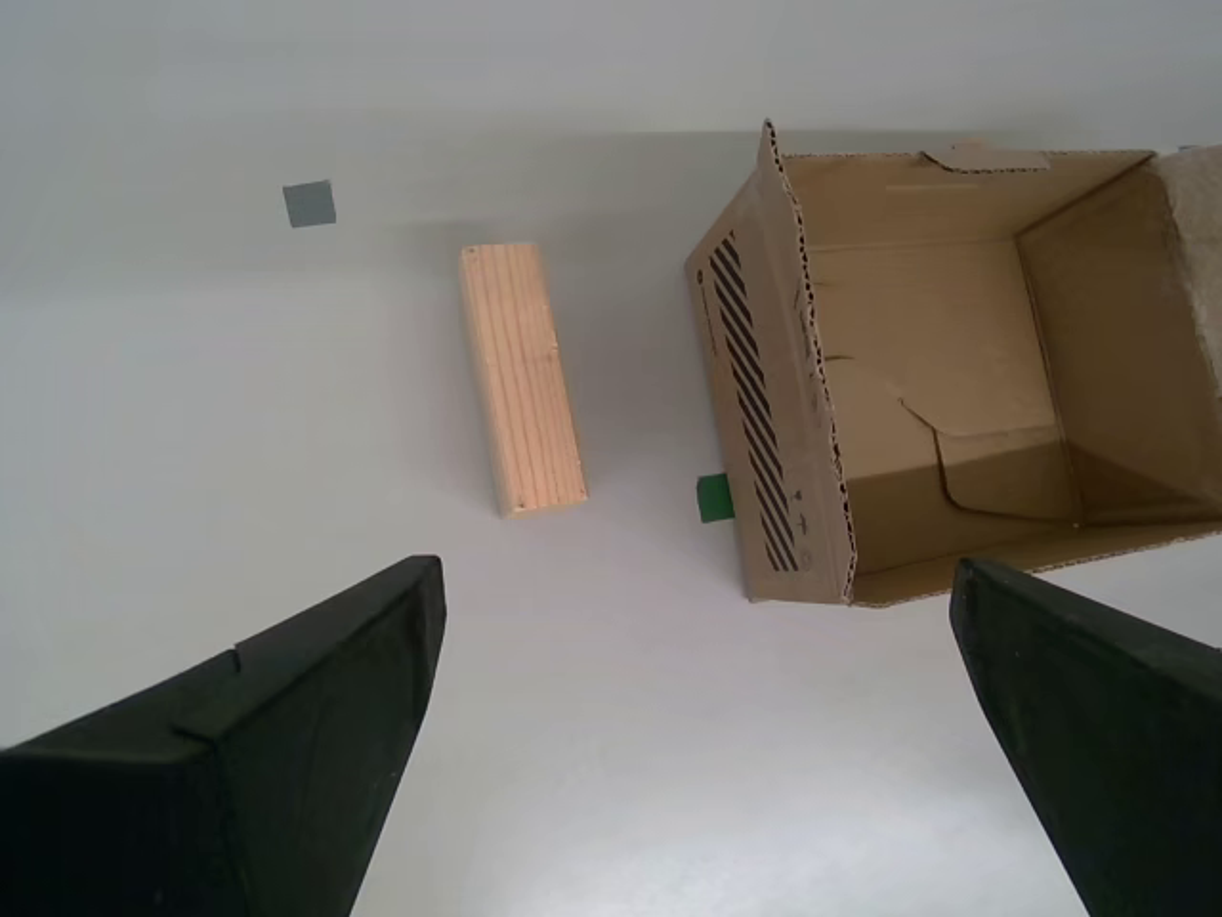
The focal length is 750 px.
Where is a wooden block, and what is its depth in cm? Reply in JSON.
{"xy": [510, 325], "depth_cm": 34.6}
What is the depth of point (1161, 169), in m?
0.385
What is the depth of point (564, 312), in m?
0.415
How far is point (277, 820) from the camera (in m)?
0.066
